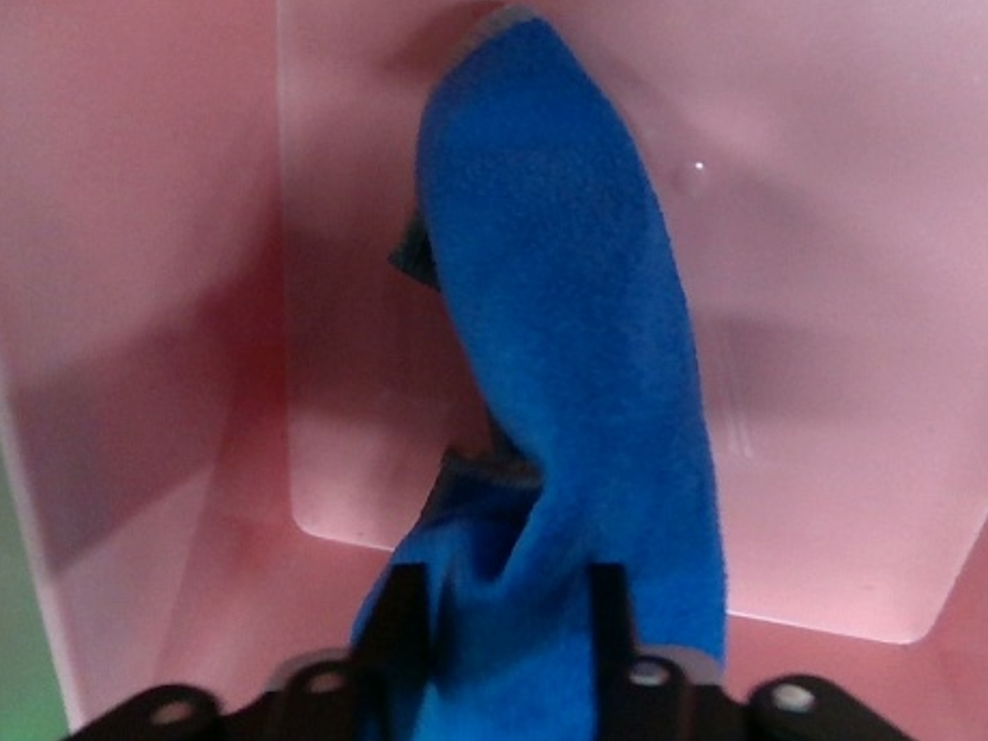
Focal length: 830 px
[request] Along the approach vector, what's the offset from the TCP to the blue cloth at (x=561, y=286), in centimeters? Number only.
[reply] 0.6
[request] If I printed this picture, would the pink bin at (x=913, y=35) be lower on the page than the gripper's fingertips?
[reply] no
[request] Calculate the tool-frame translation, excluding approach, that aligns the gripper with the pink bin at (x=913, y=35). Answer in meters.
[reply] right by 0.094 / up by 0.118
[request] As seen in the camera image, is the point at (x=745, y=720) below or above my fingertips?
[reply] below
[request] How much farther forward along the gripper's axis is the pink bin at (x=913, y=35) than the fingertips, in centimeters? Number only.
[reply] 4.5
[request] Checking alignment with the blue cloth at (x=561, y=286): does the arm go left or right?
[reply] right
